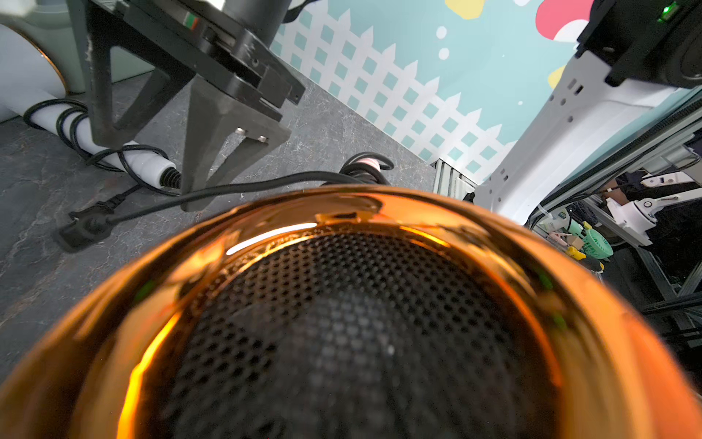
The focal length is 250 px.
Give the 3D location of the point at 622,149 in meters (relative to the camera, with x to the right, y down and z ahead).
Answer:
(0.556, -0.123, 0.507)

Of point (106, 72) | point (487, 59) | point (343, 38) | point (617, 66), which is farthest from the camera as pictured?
point (343, 38)

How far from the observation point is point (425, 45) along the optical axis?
531mm

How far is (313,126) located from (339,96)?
196 mm

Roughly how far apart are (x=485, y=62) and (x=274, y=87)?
54.3cm

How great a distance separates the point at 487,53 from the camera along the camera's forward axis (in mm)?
503

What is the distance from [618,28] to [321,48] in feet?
1.843

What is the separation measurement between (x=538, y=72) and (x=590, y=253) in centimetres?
56.4

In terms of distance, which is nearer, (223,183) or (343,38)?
(223,183)

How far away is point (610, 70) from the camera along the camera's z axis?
0.643 feet

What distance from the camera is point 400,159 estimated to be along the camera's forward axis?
60.0 centimetres

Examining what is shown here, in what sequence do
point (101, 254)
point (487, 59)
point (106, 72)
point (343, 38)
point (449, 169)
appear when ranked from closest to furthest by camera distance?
point (106, 72) → point (101, 254) → point (487, 59) → point (343, 38) → point (449, 169)

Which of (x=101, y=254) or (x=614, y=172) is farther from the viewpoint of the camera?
(x=614, y=172)

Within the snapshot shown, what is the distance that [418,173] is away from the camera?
0.600m

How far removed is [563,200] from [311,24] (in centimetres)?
74.5

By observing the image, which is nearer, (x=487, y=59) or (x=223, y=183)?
(x=223, y=183)

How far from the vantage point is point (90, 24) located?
0.124 metres

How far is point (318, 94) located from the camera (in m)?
0.594

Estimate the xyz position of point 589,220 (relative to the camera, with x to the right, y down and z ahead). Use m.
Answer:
(0.833, 0.025, 0.867)

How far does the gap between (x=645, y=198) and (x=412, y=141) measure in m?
1.053

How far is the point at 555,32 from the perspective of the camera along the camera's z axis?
44.9cm

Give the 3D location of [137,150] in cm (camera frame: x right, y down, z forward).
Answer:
(-24.6, -6.6, 27.7)

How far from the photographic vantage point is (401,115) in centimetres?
64.3
